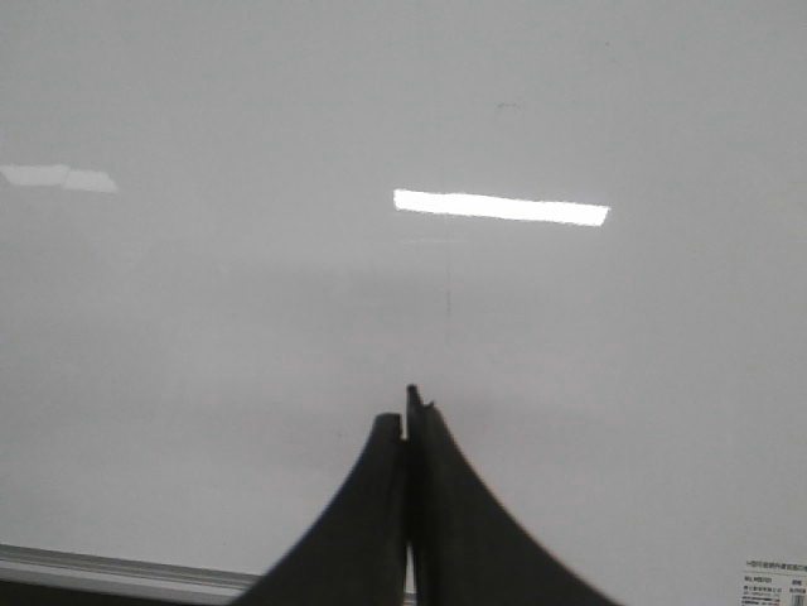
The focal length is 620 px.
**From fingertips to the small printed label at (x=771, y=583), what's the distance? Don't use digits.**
Ten inches.

